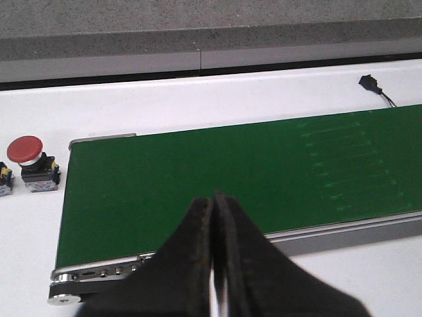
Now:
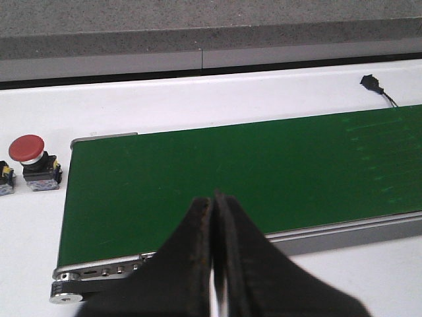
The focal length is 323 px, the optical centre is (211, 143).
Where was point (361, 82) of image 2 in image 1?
[360, 83]
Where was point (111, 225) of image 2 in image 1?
[109, 226]
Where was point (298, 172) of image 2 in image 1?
[296, 173]
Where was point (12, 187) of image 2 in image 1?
[11, 188]
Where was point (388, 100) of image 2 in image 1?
[386, 100]
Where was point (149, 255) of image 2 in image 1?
[147, 256]
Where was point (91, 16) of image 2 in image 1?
[89, 16]
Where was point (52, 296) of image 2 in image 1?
[50, 298]
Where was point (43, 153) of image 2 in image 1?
[41, 154]
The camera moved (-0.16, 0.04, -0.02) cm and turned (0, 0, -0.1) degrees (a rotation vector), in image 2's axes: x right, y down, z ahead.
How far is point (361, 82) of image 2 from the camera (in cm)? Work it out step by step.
In image 1: (360, 83)
Lens distortion: small
Corrected for the turn = (360, 83) rotated by (0, 0, 0.1) degrees = (360, 83)
Shift in x = 360 - 361 = -1 px, too small to triangulate
Estimated depth ≈ 57.1 cm
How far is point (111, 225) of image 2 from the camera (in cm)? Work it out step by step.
In image 1: (109, 226)
Lens distortion: small
Corrected for the turn = (109, 226) rotated by (0, 0, 0.1) degrees = (109, 226)
Shift in x = 109 - 111 = -2 px, too small to triangulate
Estimated depth ≈ 32.4 cm
